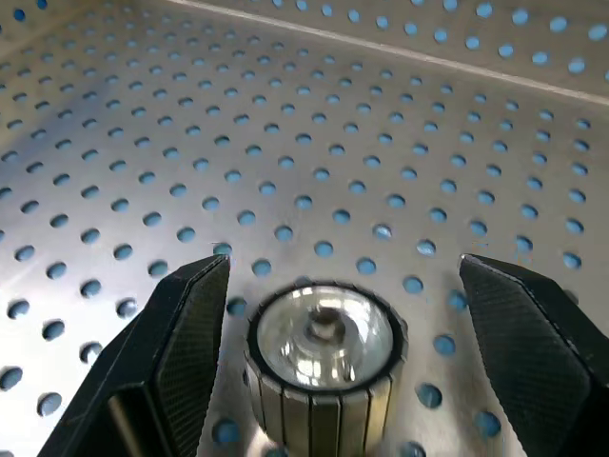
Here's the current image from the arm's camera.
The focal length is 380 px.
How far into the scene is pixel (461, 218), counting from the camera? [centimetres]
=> Maybe 14 centimetres.
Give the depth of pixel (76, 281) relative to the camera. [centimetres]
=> It's about 12 centimetres away.
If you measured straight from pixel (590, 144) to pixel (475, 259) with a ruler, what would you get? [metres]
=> Somewhere around 0.11 metres.
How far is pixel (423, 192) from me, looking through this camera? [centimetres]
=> Roughly 14 centimetres from the viewpoint.
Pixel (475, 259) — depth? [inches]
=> 4 inches or so.
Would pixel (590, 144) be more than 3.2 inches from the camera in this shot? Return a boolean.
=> true
